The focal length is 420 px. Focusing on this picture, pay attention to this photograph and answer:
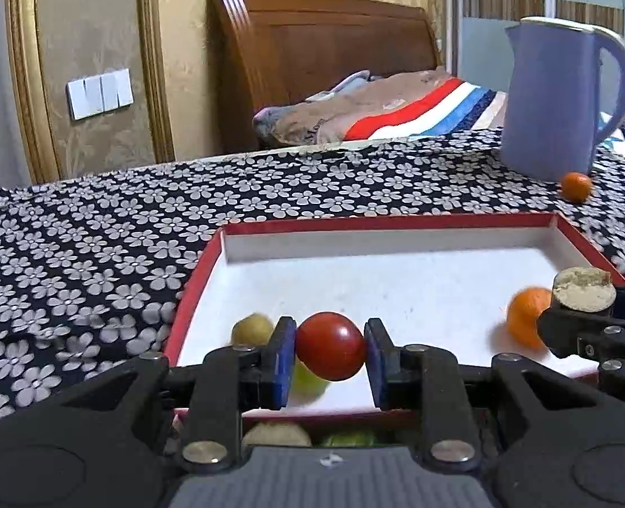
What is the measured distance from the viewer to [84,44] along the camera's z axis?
2.610 feet

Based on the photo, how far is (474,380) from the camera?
0.093 meters

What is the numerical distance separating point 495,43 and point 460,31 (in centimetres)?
32.9

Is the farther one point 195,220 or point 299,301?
point 195,220

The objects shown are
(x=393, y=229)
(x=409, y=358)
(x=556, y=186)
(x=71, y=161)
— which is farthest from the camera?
(x=71, y=161)

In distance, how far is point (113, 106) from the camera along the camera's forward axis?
91.3 cm

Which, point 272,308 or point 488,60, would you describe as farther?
point 488,60

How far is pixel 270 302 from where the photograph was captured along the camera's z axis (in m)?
0.323

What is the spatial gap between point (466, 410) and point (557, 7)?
3781 millimetres

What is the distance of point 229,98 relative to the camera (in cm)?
122.2

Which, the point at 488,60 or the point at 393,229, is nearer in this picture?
the point at 393,229

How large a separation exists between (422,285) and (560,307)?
0.531 feet

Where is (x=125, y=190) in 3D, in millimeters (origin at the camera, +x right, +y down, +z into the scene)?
(-255, -84, 534)

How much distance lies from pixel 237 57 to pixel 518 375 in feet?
4.095

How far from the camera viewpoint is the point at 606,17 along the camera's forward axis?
2376 mm

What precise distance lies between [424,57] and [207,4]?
1.596 metres

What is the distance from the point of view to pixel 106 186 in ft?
1.846

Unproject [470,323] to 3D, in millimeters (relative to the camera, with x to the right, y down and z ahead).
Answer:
(114, 51, 291)

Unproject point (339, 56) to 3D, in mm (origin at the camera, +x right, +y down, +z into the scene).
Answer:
(105, -790, 1570)

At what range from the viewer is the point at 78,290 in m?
0.340

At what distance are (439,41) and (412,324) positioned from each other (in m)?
3.002

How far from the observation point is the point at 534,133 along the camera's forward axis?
0.532m

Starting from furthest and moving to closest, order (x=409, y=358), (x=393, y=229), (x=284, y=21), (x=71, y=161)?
(x=284, y=21) > (x=71, y=161) > (x=393, y=229) > (x=409, y=358)
